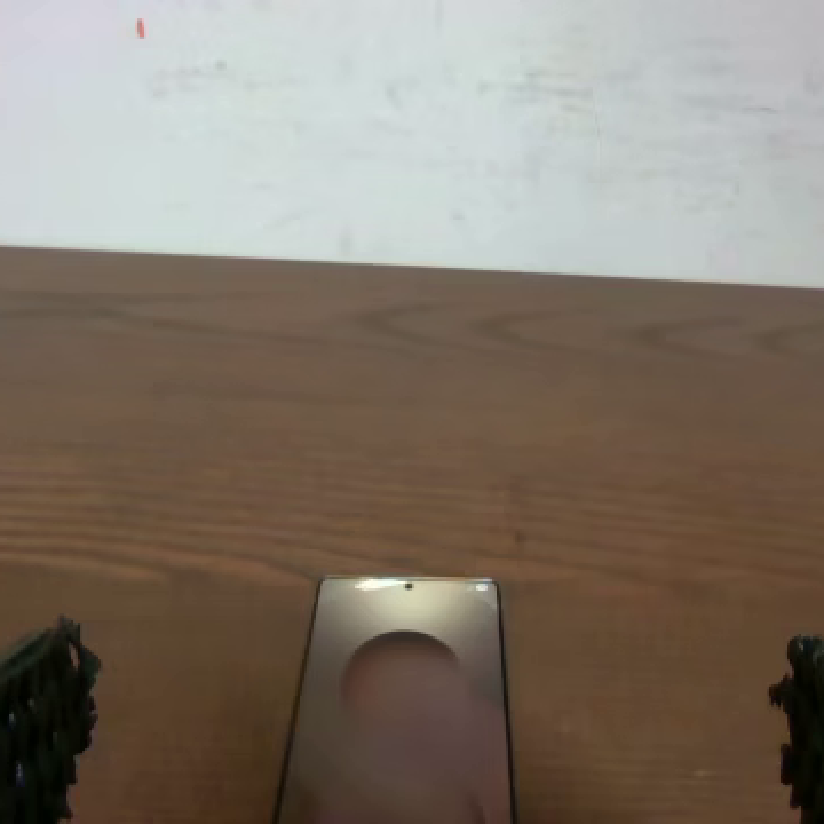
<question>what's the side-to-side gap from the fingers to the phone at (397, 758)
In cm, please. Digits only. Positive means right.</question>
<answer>-2</answer>
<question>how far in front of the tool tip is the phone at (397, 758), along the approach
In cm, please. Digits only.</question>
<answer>11</answer>
